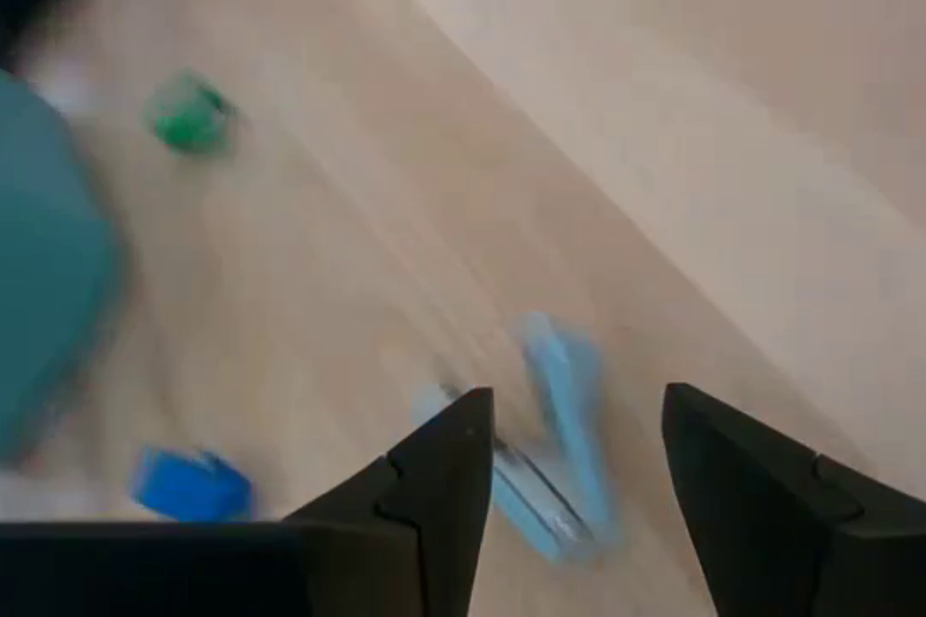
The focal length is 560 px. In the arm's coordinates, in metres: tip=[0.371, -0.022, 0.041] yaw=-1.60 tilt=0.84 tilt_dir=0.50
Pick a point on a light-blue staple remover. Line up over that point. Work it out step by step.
Light-blue staple remover: at (582, 431)
Going straight down, the gripper lands at: (648, 432)
Gap right in the image ~ -0.017 m
Gap up in the image ~ 0.002 m
Image right, in the arm's axes = (cos(yaw), sin(yaw)) = (cos(-1.60), sin(-1.60)) = (-0.029, -1.000)
Image up, in the arm's axes = (-sin(yaw), cos(yaw)) = (1.000, -0.029)
Move = gap right * image right + gap up * image up = -0.017 * (-0.029, -1.000) + 0.002 * (1.000, -0.029) = (0.002, 0.017) m
Target = tip + move = (0.371, -0.022) + (0.002, 0.017) = (0.373, -0.005) m
Length of the move = sqrt(0.002**2 + 0.017**2) = 0.017 m
Lined up before the move (within 0.02 m)? 0.017 < 0.02, so yes
